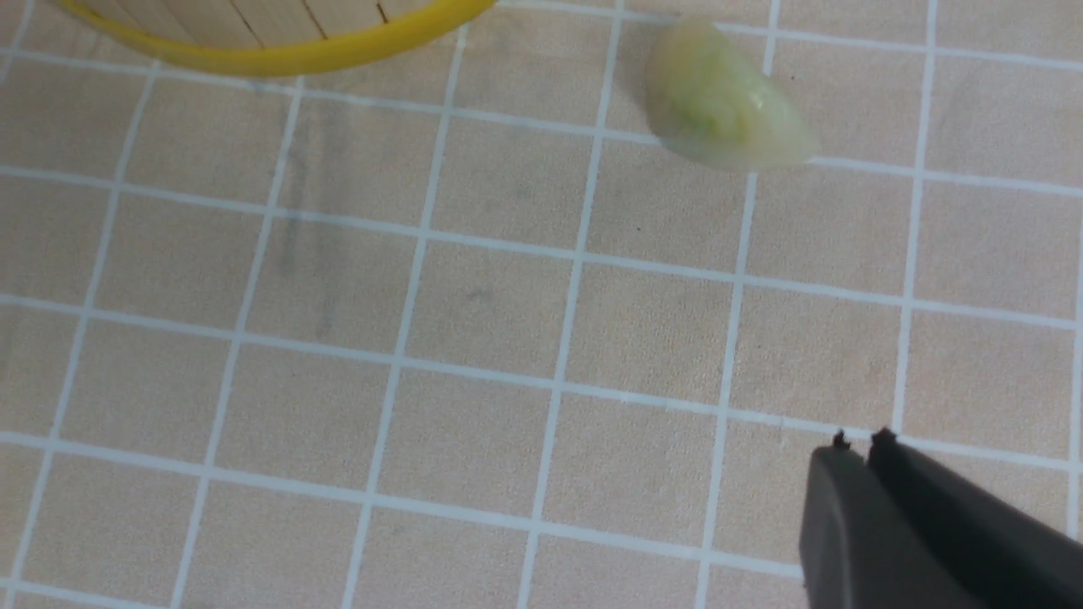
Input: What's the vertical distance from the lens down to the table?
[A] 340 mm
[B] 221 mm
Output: [B]
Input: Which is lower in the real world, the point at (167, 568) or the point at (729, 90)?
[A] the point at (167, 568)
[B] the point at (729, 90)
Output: [A]
